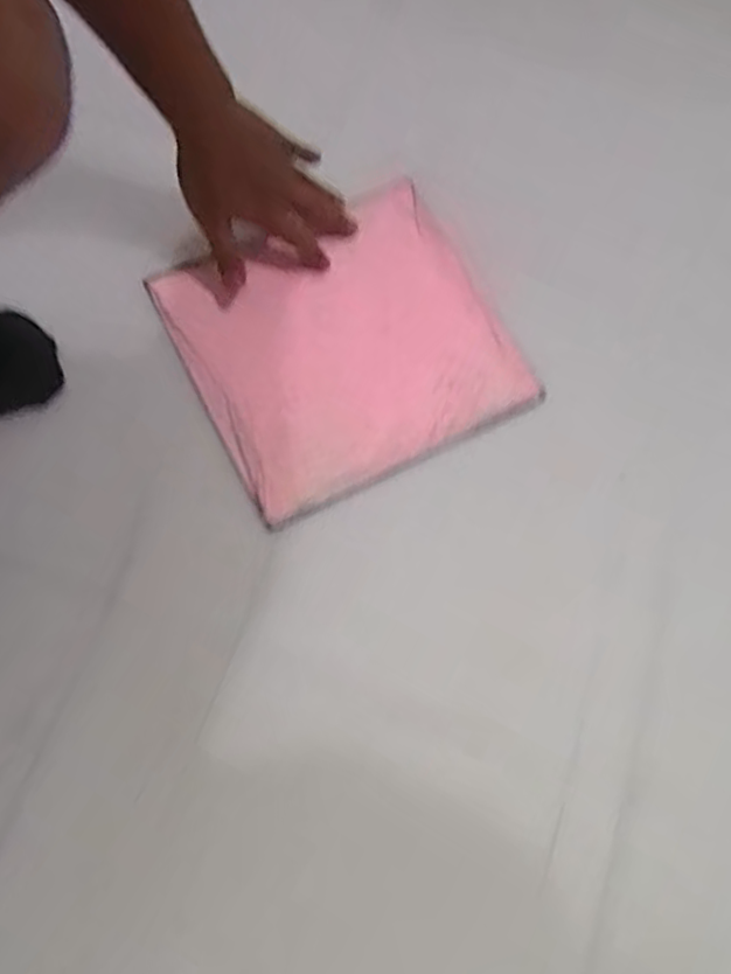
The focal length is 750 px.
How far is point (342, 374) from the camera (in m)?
0.607
